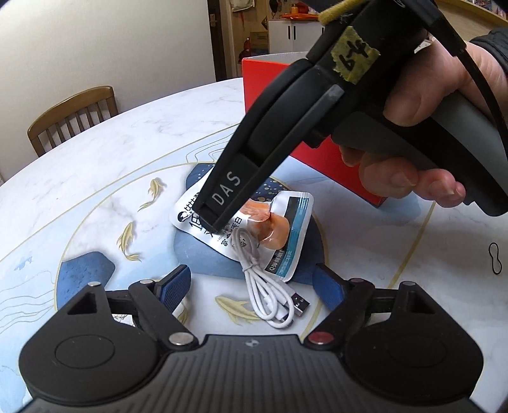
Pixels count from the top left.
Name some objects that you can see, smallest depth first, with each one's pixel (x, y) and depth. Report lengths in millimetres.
1. white USB cable: [268, 297]; 143 mm
2. red box: [258, 71]; 243 mm
3. wooden chair: [88, 101]; 793 mm
4. white cabinet: [285, 36]; 1913 mm

